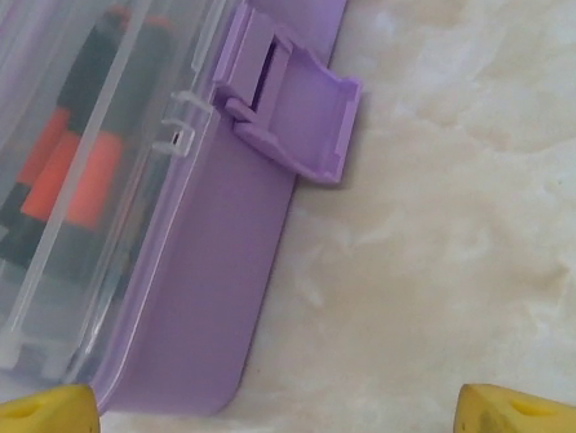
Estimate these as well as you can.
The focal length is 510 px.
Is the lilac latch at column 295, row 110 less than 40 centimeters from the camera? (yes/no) Yes
